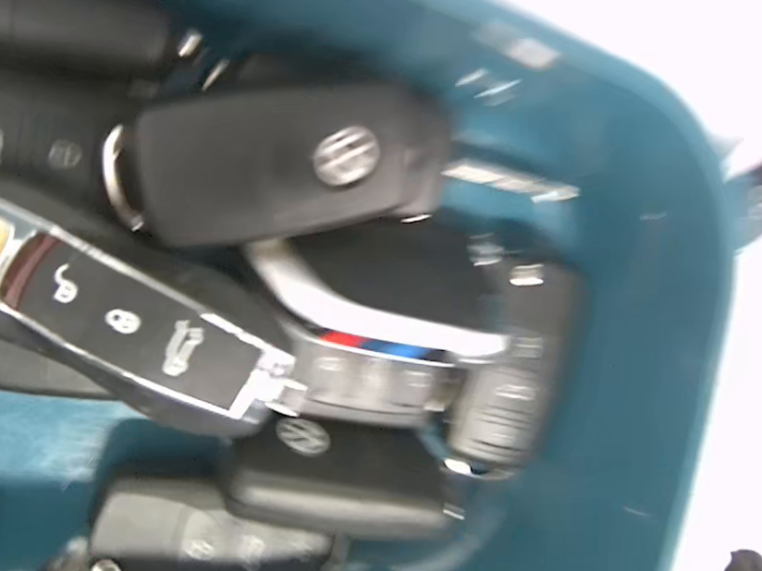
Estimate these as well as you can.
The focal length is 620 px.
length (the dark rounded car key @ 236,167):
0.08 metres
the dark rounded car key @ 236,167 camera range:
0.13 metres
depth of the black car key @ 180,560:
0.15 metres
